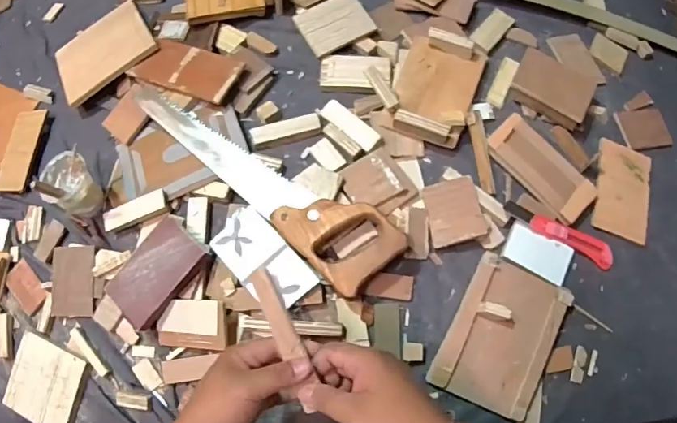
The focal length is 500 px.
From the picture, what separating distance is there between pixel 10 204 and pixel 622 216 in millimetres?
890

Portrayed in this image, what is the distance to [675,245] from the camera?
62.8cm

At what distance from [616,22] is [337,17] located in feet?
1.563

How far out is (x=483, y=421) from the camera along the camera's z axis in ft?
1.862

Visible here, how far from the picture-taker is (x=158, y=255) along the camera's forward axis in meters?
0.576

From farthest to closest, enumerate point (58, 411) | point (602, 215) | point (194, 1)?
point (194, 1) > point (602, 215) > point (58, 411)

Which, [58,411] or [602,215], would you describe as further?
[602,215]

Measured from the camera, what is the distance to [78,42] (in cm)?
72.2

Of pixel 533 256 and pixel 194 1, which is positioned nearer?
pixel 533 256

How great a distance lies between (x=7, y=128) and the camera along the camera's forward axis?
2.272ft

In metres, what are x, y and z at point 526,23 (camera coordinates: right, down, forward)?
(0.301, -0.320, 0.737)

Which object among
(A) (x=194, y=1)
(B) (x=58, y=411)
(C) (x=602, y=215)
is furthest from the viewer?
(A) (x=194, y=1)

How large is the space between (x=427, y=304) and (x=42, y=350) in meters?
0.511

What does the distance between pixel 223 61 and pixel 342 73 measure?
6.64 inches

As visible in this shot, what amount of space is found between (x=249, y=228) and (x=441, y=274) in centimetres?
24.3

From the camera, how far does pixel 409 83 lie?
2.234 ft

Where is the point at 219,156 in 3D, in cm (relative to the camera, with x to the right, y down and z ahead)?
(-15.1, -7.5, 63.6)

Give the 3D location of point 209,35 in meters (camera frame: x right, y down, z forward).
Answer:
(-0.184, -0.269, 0.699)

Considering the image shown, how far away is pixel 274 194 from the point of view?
1.984 feet

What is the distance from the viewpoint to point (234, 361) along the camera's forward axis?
40.7 centimetres

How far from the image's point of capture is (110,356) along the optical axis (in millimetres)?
573

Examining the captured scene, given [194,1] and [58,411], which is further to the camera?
[194,1]

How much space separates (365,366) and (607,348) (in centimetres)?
40.5
